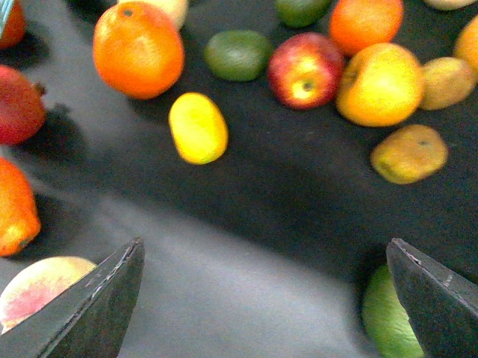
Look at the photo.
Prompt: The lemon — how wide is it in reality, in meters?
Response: 0.058

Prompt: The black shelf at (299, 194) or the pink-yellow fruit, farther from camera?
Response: black shelf

